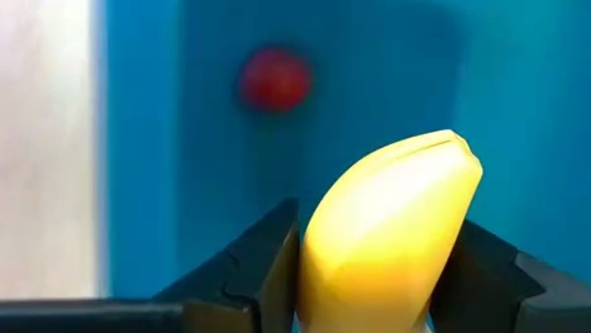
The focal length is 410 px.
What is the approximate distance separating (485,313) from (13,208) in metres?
0.135

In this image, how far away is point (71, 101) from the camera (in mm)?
129

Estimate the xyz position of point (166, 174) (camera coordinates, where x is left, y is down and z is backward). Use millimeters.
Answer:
(43, 2, -140)

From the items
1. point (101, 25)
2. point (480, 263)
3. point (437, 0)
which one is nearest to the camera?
point (480, 263)

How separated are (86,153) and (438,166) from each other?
0.358ft

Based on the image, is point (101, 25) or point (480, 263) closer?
point (480, 263)

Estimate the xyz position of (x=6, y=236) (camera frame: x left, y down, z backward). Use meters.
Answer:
(0.088, 0.021, -0.133)

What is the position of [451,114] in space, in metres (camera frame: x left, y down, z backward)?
(-0.062, -0.021, -0.159)

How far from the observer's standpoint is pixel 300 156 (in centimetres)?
15.0

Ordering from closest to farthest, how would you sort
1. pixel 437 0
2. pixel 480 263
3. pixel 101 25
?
pixel 480 263 → pixel 101 25 → pixel 437 0

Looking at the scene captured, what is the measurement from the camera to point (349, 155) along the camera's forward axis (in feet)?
0.507

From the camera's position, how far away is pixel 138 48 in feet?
0.428

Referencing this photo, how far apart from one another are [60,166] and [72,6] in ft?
0.159

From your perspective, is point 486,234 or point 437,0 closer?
point 486,234

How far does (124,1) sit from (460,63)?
120 mm

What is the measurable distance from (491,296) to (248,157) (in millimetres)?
97

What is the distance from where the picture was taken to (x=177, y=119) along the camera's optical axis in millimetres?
137

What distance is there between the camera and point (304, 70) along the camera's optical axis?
0.128 meters

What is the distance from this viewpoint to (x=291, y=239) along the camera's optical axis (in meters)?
0.085

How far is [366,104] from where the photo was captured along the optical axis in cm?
15.2

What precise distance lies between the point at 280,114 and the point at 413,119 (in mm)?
53

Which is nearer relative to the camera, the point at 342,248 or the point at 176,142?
the point at 342,248

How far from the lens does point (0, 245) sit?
0.438ft
